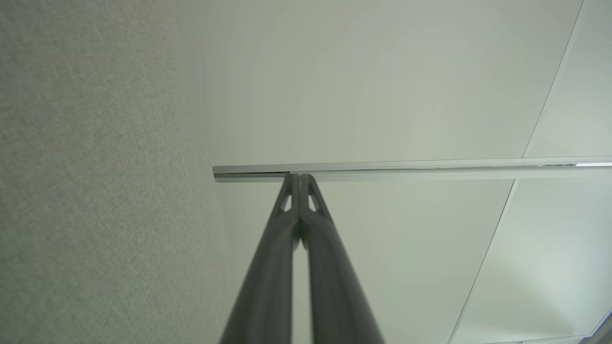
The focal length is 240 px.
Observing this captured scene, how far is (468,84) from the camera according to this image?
2.135 feet

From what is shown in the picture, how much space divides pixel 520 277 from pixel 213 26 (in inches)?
53.16

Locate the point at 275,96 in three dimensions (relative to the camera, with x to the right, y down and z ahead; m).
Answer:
(-0.087, -0.189, 0.665)

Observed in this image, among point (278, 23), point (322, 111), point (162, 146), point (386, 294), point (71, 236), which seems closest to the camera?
point (71, 236)

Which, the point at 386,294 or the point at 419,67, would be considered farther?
the point at 386,294

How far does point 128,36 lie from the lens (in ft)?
0.714

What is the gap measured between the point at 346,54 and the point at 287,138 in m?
0.285

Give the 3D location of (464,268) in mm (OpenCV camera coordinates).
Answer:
(597, 400, 870)

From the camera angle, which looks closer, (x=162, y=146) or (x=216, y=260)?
(x=162, y=146)

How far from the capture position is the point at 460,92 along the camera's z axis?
660 mm

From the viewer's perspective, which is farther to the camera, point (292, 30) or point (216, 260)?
point (292, 30)

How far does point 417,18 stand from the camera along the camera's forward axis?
0.587m

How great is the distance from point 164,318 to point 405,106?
70.4cm

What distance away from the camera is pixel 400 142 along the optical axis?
0.729 metres

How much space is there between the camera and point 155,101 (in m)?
0.257

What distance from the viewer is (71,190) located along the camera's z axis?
6.07 inches

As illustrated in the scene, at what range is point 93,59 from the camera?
0.579 ft

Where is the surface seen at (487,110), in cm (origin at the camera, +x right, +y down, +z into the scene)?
(52.9, -15.3, 67.4)

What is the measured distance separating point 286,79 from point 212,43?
0.209 meters

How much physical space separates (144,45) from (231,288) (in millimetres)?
442

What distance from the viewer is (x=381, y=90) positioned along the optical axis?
0.663 metres

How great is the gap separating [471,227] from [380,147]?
1.436 feet

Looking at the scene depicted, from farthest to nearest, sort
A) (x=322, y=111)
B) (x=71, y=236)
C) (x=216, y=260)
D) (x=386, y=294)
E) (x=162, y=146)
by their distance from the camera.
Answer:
(x=386, y=294)
(x=322, y=111)
(x=216, y=260)
(x=162, y=146)
(x=71, y=236)
